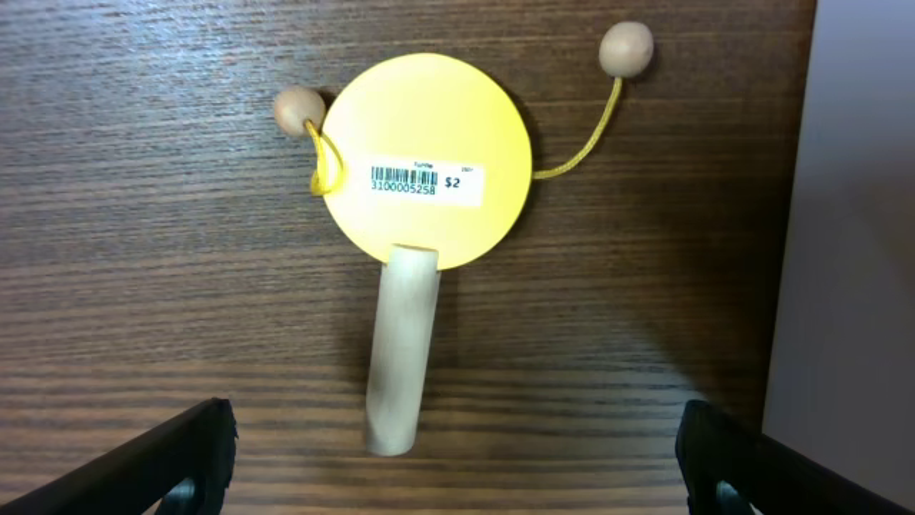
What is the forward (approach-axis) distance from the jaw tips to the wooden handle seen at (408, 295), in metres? 0.027 metres
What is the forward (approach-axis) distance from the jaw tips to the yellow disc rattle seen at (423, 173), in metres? 0.035 metres
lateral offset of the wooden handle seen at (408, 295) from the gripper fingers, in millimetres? 11 millimetres left
